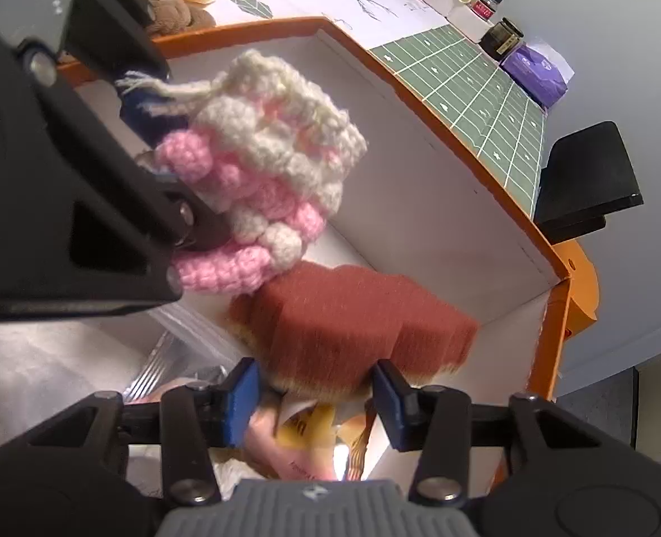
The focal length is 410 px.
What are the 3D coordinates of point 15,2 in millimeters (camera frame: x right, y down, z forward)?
(-59, -51, 51)

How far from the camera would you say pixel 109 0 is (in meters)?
0.09

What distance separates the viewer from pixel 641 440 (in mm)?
1719

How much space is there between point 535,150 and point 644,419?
83.93 inches

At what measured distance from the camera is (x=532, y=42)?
0.82 m

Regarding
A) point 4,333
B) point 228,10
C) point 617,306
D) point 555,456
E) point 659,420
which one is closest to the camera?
point 555,456

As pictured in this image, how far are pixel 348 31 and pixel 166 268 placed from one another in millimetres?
519

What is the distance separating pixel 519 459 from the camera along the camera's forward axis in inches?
2.64

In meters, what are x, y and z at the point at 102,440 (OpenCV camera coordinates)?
(-0.041, 0.031, 0.064)

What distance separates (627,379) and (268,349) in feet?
8.73

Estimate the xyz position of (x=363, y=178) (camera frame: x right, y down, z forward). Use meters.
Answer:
(0.021, -0.057, 0.266)

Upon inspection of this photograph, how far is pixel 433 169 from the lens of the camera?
0.23 m

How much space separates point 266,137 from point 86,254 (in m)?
0.08

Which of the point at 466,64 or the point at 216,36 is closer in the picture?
the point at 216,36

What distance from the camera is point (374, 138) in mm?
245

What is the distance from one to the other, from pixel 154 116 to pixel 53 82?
2.34 inches

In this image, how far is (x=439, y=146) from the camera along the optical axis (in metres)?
0.22

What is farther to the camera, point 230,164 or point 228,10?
point 228,10

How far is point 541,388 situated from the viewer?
163mm

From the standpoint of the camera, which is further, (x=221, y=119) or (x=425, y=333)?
(x=425, y=333)

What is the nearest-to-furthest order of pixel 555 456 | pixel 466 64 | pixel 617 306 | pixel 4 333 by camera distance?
1. pixel 555 456
2. pixel 4 333
3. pixel 466 64
4. pixel 617 306

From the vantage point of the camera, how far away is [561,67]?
80.3 cm

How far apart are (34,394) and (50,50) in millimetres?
158
